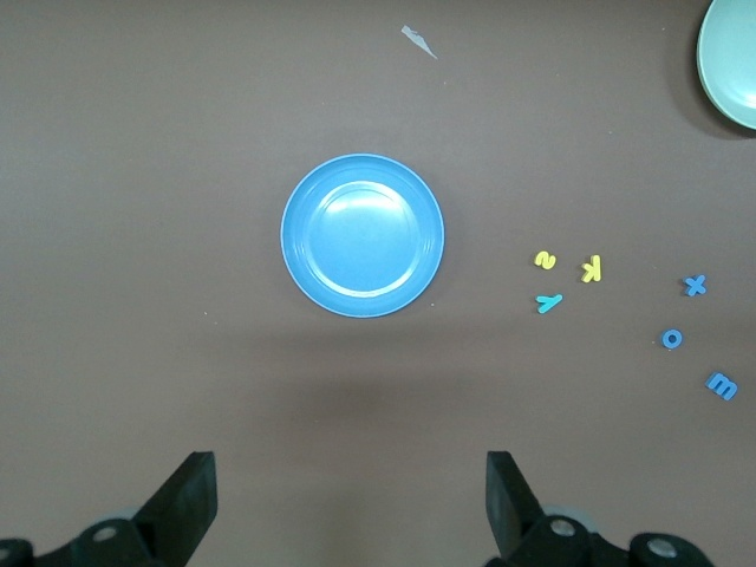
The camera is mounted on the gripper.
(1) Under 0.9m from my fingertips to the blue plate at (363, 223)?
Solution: yes
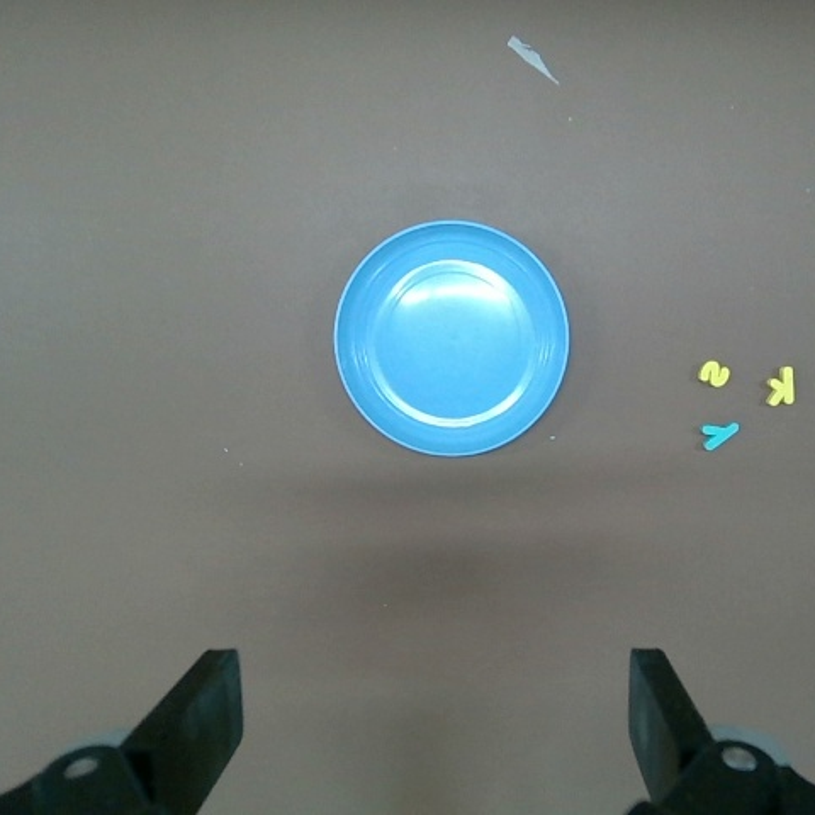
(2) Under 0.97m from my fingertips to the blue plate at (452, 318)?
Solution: yes
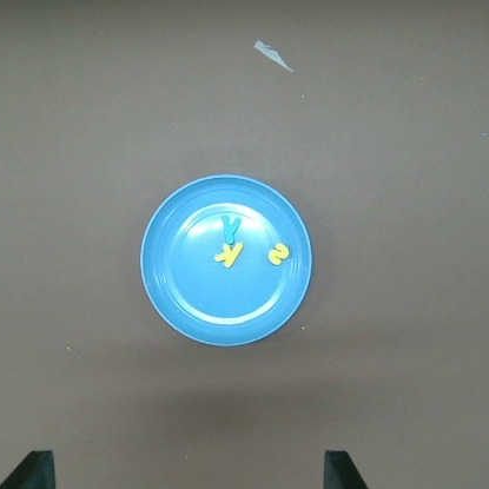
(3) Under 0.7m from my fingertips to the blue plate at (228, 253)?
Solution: yes
